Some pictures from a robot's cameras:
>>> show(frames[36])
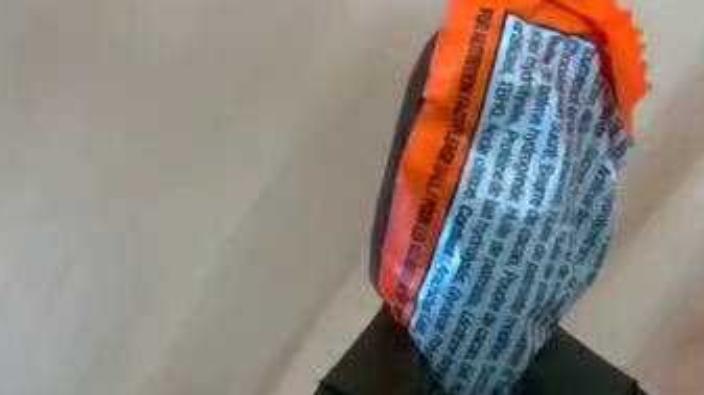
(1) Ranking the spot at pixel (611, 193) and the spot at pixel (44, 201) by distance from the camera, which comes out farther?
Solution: The spot at pixel (44, 201) is more distant.
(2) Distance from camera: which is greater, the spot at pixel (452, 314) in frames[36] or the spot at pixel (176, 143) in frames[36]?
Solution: The spot at pixel (176, 143) in frames[36], I'd say.
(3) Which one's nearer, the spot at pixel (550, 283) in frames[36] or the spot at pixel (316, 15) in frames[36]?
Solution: The spot at pixel (550, 283) in frames[36] is closest.
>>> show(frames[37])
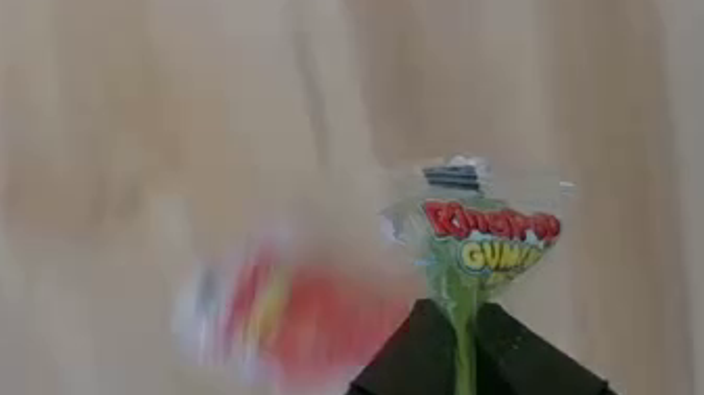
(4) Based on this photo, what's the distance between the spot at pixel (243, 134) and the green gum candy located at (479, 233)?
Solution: Roughly 7.5cm in a straight line.
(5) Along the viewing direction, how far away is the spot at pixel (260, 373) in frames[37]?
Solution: It's roughly 17.7cm from the lens.
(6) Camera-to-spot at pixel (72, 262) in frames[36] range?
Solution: Depth: 17.7cm.
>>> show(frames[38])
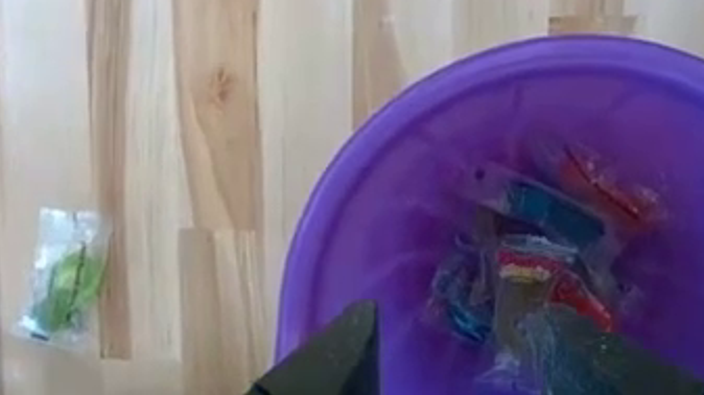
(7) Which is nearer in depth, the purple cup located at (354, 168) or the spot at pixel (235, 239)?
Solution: The purple cup located at (354, 168) is nearer the lens.
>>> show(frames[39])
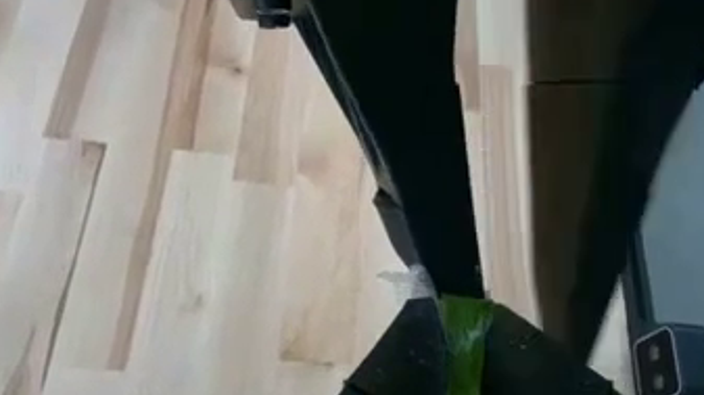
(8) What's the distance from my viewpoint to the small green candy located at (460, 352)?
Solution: 8.9cm.
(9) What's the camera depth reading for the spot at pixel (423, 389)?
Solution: Close to 7.4cm.
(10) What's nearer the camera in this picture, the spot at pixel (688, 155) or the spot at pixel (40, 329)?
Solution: The spot at pixel (40, 329) is closest.
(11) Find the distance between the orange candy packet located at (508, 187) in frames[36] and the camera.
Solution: Looks like 7.7cm.
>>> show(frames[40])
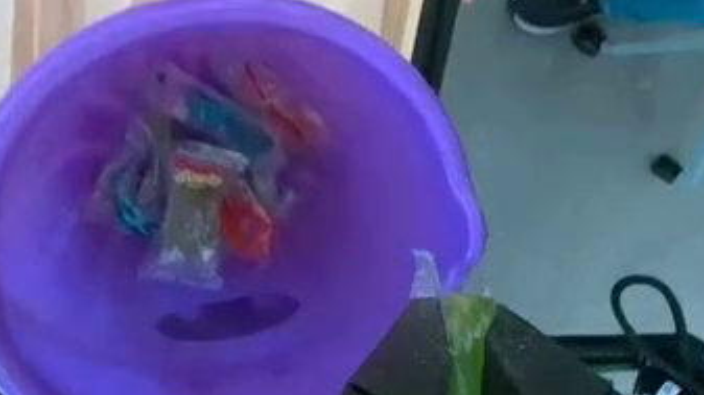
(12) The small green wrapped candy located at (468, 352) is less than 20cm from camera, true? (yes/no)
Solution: Yes
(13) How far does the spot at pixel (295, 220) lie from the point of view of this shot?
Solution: That's 33.0cm.
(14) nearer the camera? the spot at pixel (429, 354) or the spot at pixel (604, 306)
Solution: The spot at pixel (429, 354) is in front.
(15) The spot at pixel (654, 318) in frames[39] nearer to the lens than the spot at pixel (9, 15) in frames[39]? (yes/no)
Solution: Yes
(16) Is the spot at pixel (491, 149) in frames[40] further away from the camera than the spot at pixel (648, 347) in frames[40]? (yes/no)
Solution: Yes
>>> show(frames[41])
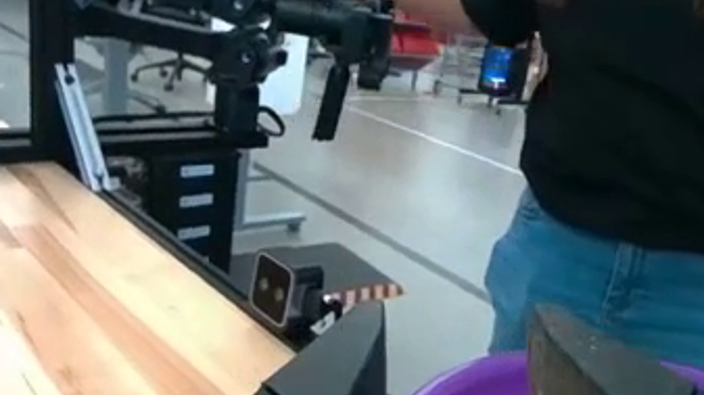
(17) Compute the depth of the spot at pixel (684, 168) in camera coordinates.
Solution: Around 58.4cm.
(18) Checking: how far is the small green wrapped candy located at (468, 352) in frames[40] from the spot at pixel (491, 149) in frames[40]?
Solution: It's about 128.9cm.
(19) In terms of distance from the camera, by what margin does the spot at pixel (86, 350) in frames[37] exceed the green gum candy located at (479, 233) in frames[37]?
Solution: Estimated 6.8cm.
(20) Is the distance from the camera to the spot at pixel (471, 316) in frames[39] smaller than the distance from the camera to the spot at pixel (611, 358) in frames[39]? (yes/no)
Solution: Yes
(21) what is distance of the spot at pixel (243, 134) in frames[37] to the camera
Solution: Close to 16.0cm.
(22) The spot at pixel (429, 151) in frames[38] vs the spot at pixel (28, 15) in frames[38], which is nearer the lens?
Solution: Should be the spot at pixel (429, 151) in frames[38].
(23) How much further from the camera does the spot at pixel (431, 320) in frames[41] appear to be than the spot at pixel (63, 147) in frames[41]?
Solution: Something like 184.4cm.
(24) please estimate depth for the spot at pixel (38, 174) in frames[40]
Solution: I'd say 22.5cm.
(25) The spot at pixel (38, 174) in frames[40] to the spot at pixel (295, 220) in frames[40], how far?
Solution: 13.0cm
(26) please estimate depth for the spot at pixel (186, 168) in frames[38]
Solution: The spot at pixel (186, 168) in frames[38] sits about 33.6cm away.
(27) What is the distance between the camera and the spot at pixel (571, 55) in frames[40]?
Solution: The camera is 132.9cm from the spot at pixel (571, 55) in frames[40].
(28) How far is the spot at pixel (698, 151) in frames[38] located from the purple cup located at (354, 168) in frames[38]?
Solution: Straight line: 10.6cm.
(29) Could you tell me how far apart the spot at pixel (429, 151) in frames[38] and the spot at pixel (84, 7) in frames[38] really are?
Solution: Looks like 21.0cm.
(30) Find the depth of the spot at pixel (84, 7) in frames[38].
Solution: 33.6cm, roughly.
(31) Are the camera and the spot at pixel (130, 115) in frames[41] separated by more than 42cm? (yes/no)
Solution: Yes
